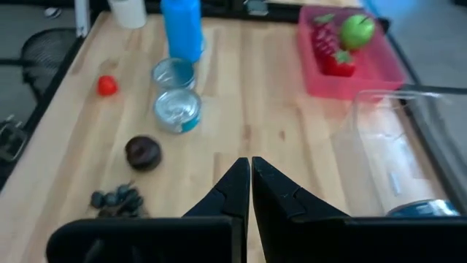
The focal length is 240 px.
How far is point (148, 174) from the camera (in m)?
0.386
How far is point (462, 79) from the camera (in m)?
1.889
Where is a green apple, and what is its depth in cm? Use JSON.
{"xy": [357, 29], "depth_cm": 55.9}
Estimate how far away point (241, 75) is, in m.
0.531
